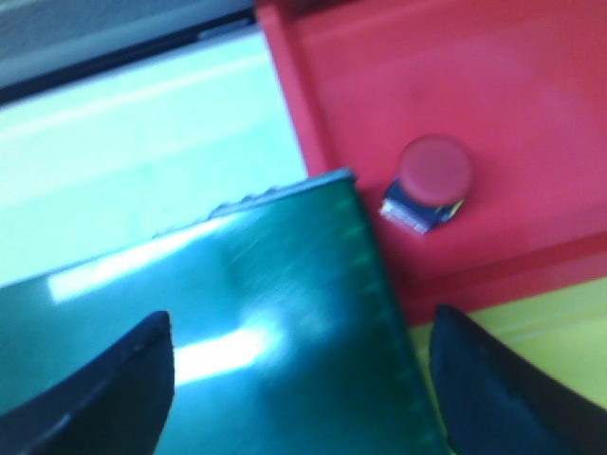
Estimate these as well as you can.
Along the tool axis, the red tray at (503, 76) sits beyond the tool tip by 0.235 meters.
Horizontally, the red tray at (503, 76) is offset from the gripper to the right.
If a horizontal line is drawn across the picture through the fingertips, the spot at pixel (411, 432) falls below it.
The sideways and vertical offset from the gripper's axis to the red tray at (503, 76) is 0.132 meters right and 0.048 meters up.
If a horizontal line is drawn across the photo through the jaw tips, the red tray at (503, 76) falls above it.
